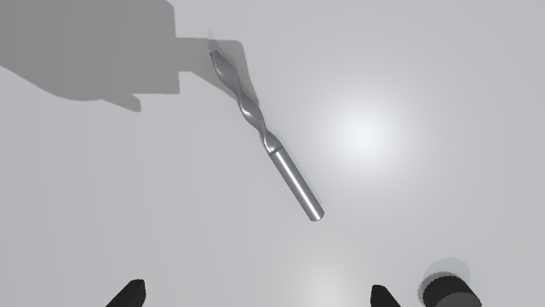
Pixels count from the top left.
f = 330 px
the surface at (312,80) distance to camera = 18.7 cm
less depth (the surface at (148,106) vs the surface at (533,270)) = The surface at (148,106)
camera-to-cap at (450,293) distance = 21.3 cm
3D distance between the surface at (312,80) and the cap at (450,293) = 16.1 cm
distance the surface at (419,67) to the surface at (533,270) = 16.4 cm
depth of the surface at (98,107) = 19.1 cm
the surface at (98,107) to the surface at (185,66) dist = 5.7 cm
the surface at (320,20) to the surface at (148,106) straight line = 10.7 cm
